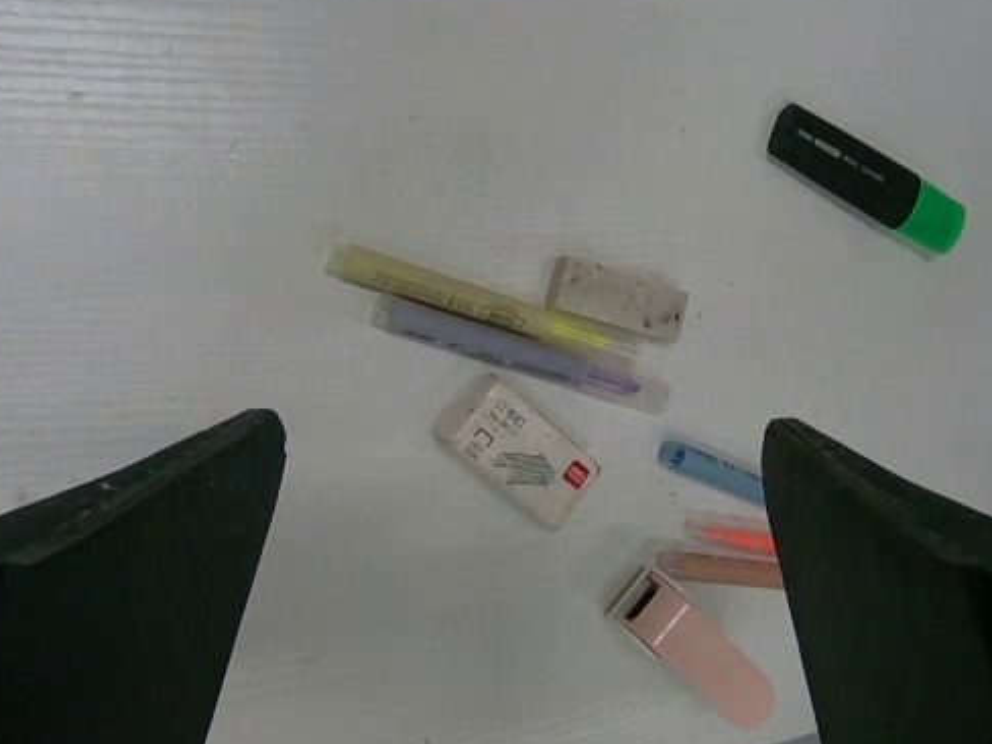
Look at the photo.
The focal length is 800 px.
To reach the labelled eraser at <643, 305>, the highlighter at <824, 153> would have to move horizontally in the image, toward the left.
Sliding the labelled eraser at <643, 305> over to the highlighter at <824, 153> would move it in the image in this vertical direction: up.
